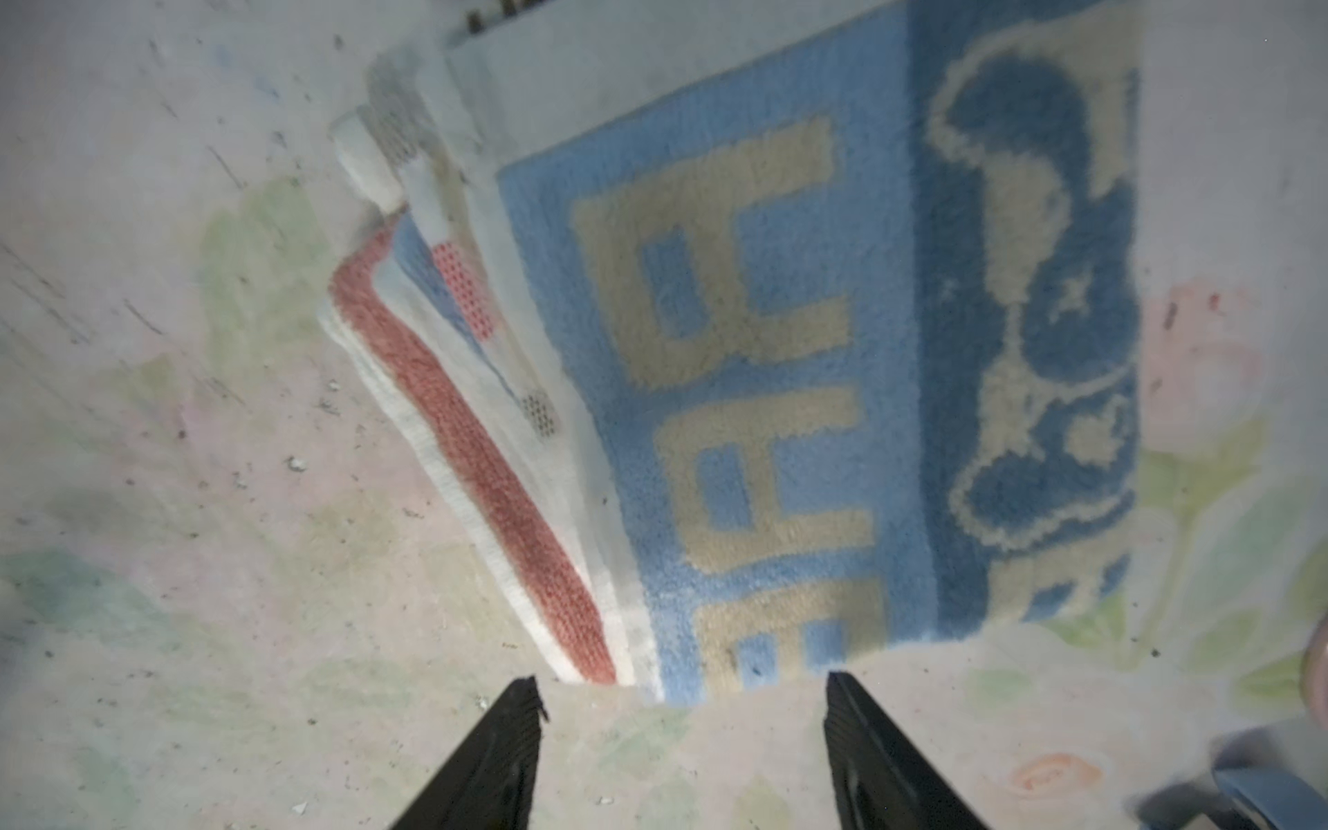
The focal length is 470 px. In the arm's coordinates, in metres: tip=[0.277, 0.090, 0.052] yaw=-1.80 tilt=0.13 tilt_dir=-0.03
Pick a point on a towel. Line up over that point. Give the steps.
Towel: pixel (791, 361)
Spot straight below the gripper: (677, 565)
Error right in the picture ≈ 0.024 m
Error up in the picture ≈ 0.060 m
Picture right, in the arm's axes = (cos(yaw), sin(yaw)) = (cos(-1.80), sin(-1.80)) = (-0.227, -0.974)
Picture up, in the arm's axes = (-sin(yaw), cos(yaw)) = (0.974, -0.227)
Move = error right × picture right + error up × picture up = 0.024 × (-0.227, -0.974) + 0.060 × (0.974, -0.227) = (0.053, -0.037) m
Goal = tip + move = (0.277, 0.090) + (0.053, -0.037) = (0.330, 0.053) m
Distance to move = √(0.053² + (-0.037)²) = 0.065 m
Lined up before the move (within 0.02 m)? 0.065 ≥ 0.02, so no
